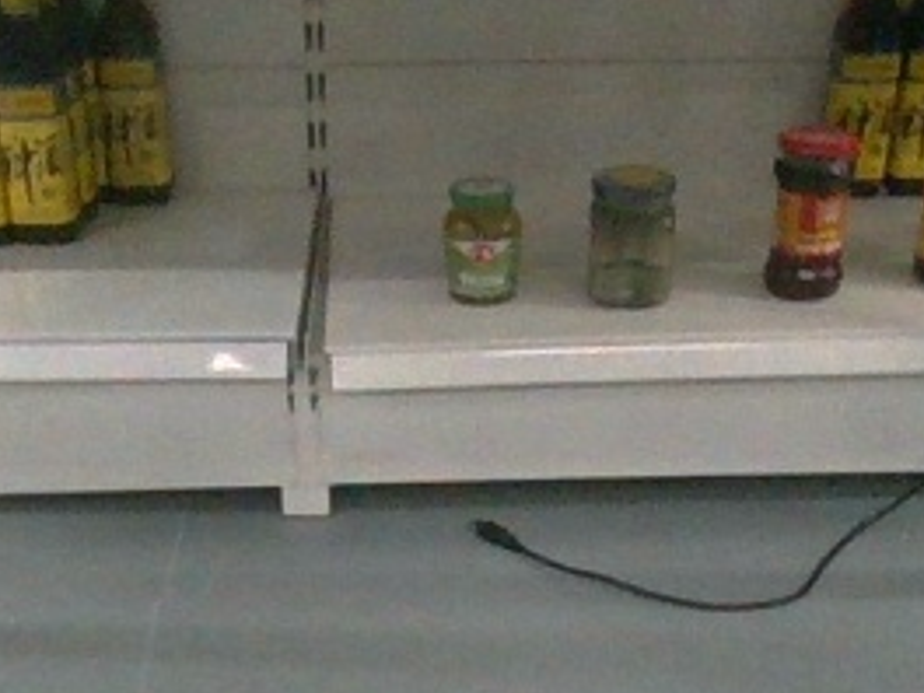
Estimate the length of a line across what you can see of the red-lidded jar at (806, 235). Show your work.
Real size ≈ 14.3 cm
Edges: (798, 300), (821, 127)
Size in the image = sqrt((821 - 798)^2 + (300 - 127)^2) = 175 px
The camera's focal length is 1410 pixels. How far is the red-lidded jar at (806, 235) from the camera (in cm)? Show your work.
Distance = focal length * real size / size in the image = 1410 * 14.3 / 175 = 115.2 cm
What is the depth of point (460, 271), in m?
1.19
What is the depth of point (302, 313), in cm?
119.1
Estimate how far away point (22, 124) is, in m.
1.24
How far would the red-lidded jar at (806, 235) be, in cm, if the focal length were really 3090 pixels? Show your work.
Distance = focal length * real size / size in the image = 3090 * 14.3 / 175 = 252.5 cm
